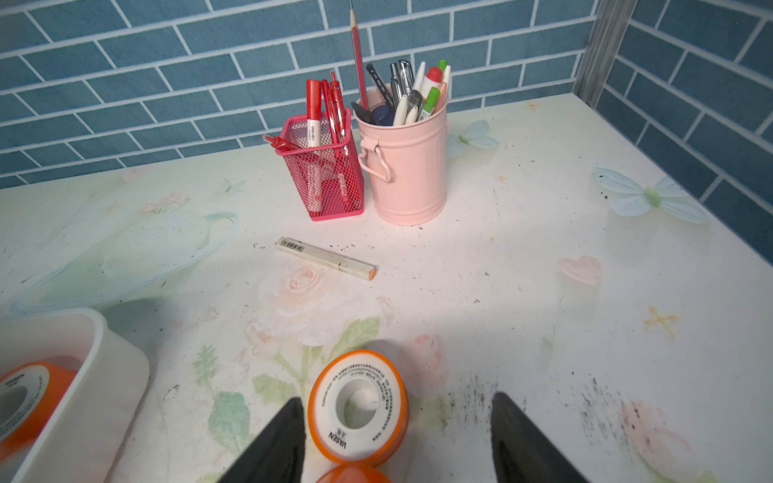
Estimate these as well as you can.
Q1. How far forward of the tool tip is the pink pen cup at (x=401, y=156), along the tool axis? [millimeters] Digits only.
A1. 212

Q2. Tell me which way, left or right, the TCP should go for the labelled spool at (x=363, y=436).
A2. left

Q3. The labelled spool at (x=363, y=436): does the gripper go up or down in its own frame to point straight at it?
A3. down

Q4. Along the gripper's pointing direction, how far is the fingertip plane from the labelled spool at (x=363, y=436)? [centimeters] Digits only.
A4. 5.0

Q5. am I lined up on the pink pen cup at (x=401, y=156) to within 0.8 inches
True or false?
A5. false

